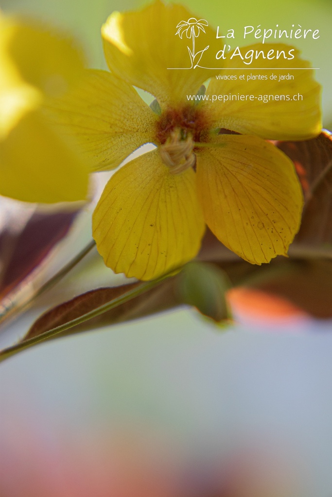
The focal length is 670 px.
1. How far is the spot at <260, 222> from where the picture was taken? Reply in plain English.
The image puts the spot at <260, 222> at a depth of 58 millimetres.
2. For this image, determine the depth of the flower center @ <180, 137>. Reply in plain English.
The distance between the lens and the flower center @ <180, 137> is 58 millimetres.
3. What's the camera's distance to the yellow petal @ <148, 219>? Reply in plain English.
In this image, the depth of the yellow petal @ <148, 219> is roughly 59 millimetres.
